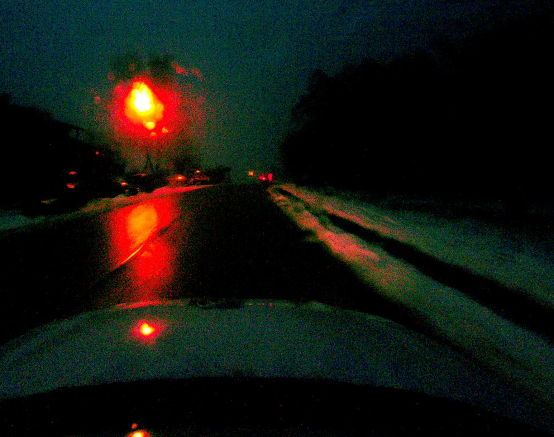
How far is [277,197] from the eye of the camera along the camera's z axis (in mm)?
17074

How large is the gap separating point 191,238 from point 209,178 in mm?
40908

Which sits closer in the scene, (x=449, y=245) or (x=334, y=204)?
(x=449, y=245)

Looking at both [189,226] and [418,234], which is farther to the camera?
[189,226]

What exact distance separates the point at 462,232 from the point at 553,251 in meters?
1.54

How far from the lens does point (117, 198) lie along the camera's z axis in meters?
17.1

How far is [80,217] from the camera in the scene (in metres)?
10.7

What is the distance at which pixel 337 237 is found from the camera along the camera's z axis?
23.7ft

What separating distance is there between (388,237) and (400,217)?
98.8 inches

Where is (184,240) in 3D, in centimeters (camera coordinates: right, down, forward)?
(-203, 48, 746)

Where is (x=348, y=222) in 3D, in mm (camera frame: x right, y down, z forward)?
(1771, 56, 9794)

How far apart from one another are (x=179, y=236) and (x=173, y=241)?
0.45m

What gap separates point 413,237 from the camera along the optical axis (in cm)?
720

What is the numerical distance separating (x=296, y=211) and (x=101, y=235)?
6.17 metres

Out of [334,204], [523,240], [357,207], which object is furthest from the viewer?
[334,204]

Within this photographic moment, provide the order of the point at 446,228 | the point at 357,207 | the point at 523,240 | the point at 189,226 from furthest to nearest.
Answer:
the point at 357,207 → the point at 189,226 → the point at 446,228 → the point at 523,240

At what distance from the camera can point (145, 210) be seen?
13.2 metres

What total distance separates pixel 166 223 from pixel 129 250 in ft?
10.7

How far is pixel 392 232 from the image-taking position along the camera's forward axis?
793cm

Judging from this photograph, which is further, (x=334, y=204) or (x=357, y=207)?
(x=334, y=204)

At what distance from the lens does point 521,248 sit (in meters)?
6.45

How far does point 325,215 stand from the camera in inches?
445

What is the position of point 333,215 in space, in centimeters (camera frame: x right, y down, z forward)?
(160, -12, 1112)
